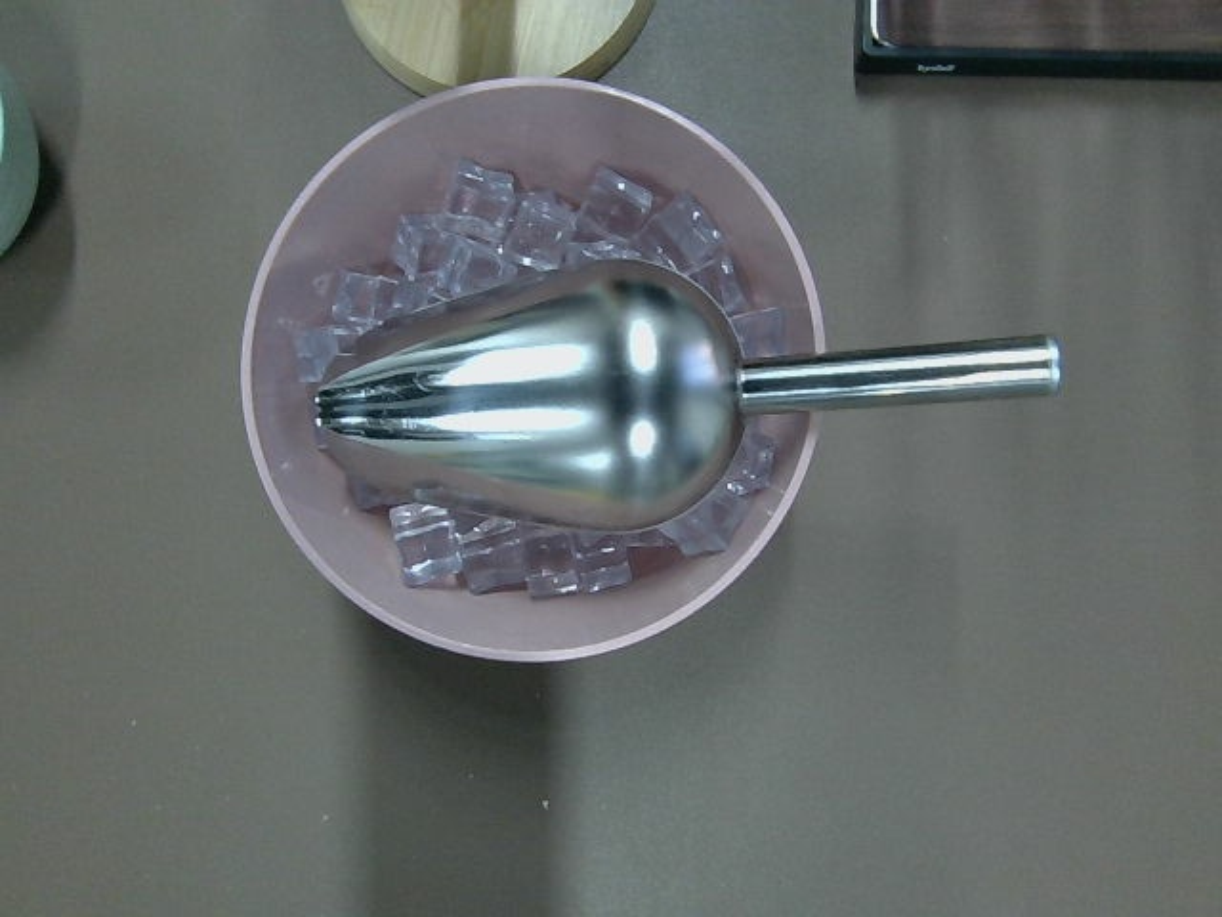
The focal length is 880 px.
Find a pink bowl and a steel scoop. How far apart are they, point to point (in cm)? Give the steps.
Pink bowl: at (537, 128), depth ≈ 32.6 cm
Steel scoop: at (583, 396), depth ≈ 28.5 cm
Difference across the image ≈ 10.3 cm
Depth difference = 32.6 − 28.5 = 4.1 cm
Distance = √(difference across the image² + depth difference²) = √(10.3² + 4.1²) = 11.1 cm
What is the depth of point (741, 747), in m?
0.384
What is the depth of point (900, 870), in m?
0.378
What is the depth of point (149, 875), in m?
0.394
